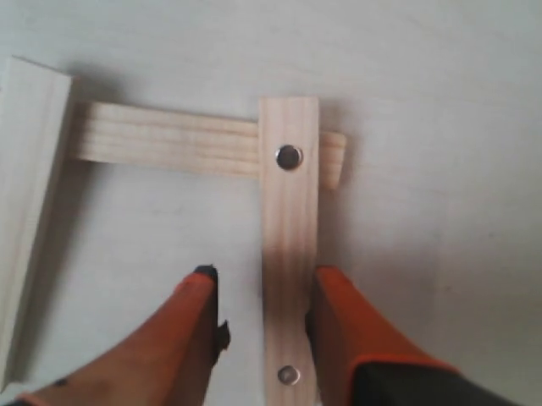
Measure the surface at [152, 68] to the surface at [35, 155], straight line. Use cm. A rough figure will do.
4 cm
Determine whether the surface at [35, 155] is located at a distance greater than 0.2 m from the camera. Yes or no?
No
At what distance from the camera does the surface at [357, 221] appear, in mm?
141 mm
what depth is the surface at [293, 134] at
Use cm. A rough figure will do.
12 cm
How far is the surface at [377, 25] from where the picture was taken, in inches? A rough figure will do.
5 in
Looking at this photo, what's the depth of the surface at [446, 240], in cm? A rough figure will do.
14 cm
